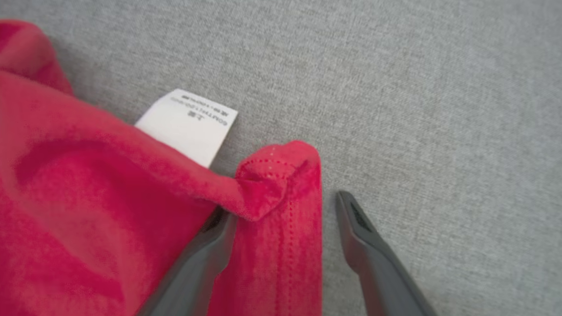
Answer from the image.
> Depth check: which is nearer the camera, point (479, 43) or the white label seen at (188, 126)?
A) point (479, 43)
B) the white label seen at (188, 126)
B
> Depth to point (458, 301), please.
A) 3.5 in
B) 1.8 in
A
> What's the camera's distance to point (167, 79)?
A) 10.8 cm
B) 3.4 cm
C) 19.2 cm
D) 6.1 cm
A
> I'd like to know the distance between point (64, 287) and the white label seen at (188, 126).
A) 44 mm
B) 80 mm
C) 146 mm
B
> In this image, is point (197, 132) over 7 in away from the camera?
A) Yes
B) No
B
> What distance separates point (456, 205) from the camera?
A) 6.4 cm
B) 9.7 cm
B
